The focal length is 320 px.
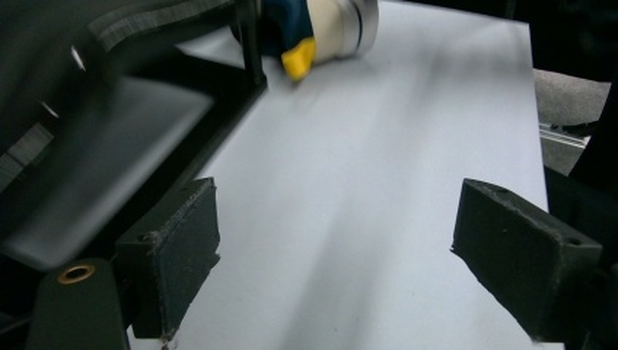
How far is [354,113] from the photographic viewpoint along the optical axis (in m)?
0.30

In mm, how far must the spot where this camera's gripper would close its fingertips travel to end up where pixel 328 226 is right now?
113

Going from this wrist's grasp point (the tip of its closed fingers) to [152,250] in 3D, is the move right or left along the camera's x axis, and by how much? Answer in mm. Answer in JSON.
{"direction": "left", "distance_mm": 40}

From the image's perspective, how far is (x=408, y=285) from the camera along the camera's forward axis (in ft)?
0.65

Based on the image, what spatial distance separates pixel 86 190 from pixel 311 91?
0.21 metres

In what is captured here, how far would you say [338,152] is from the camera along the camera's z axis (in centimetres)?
26.5

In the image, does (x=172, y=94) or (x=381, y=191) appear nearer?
(x=381, y=191)

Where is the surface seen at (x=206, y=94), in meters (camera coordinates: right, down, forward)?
(-0.098, -0.078, 0.306)

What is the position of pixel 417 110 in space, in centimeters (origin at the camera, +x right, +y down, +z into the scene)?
(10.5, -6.2, 30.2)

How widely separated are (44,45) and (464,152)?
28.7 cm

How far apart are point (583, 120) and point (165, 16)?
167.4 centimetres

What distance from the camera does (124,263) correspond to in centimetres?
6.0

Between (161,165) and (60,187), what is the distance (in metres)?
0.08

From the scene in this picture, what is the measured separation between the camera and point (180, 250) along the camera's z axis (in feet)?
0.23

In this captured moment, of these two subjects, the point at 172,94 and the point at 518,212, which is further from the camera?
the point at 172,94

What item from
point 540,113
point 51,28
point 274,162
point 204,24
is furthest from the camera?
point 540,113

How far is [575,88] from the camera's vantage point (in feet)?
4.70

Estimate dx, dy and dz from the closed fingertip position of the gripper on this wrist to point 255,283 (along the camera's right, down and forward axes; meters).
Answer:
(-0.043, 0.061, 0.083)

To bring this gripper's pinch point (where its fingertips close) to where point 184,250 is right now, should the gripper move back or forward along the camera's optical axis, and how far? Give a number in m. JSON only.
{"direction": "back", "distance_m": 0.041}

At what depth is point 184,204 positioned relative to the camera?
0.240ft

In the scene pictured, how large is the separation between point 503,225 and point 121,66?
183 millimetres

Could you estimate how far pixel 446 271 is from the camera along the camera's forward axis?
203 mm

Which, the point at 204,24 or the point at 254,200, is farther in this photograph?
the point at 254,200

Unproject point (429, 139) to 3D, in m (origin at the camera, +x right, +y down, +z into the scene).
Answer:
(0.107, -0.031, 0.278)

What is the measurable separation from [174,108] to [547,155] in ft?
4.61

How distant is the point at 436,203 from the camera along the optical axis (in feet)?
0.78

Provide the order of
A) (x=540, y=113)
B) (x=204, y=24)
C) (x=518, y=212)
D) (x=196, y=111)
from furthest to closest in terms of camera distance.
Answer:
1. (x=540, y=113)
2. (x=196, y=111)
3. (x=204, y=24)
4. (x=518, y=212)
